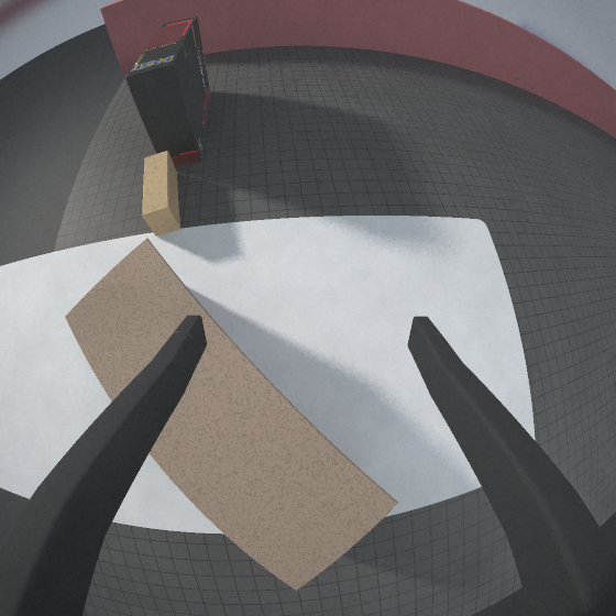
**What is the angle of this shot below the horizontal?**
72°

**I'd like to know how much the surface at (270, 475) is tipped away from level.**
0°

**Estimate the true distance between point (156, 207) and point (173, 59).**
12 cm

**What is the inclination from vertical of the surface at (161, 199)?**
90°

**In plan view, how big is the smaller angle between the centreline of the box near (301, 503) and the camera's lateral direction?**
45°

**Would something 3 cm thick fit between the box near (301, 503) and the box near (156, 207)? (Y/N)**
Y

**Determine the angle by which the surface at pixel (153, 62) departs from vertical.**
90°

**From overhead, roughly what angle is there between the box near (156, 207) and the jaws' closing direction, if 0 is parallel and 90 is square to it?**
74°

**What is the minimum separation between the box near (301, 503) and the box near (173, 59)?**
13 cm

